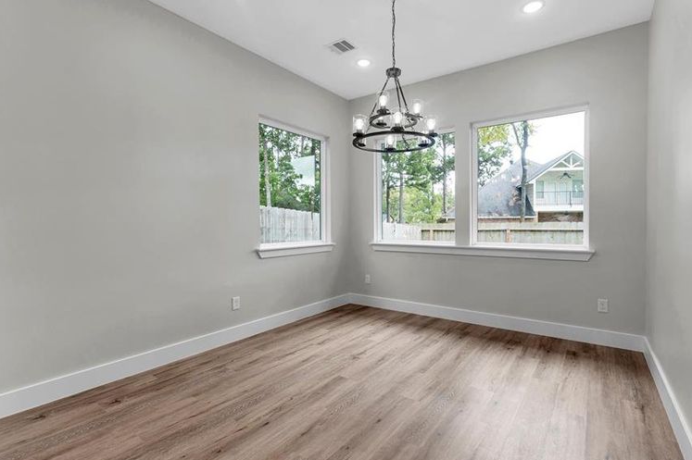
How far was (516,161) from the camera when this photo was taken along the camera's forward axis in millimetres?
3763

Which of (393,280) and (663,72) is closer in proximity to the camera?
(663,72)

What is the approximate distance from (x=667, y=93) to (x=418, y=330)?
113 inches

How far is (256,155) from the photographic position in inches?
149

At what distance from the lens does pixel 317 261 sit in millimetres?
4546

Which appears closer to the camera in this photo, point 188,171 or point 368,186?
point 188,171

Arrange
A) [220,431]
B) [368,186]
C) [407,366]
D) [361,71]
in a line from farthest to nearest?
[368,186] > [361,71] > [407,366] > [220,431]

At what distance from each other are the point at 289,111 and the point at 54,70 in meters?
2.12

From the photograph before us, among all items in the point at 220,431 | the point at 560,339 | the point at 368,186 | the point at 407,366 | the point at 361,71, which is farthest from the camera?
the point at 368,186

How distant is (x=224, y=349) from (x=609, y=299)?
366 cm

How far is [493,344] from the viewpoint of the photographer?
325 centimetres

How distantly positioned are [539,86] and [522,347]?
104 inches

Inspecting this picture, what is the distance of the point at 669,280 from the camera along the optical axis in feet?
6.86

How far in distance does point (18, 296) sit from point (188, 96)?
1.94m

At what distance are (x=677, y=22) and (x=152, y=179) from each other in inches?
149

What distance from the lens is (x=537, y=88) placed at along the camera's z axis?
349cm

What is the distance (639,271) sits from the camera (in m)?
2.96

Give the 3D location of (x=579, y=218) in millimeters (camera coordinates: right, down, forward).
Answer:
(2373, -111, 3363)

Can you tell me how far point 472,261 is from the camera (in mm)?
3942

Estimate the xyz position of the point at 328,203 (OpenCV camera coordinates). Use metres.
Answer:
(-0.22, -0.36, 4.75)

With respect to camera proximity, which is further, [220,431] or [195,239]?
[195,239]

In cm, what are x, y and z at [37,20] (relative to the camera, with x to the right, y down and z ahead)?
(-199, -136, 242)

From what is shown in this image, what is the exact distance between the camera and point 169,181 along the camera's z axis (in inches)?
121
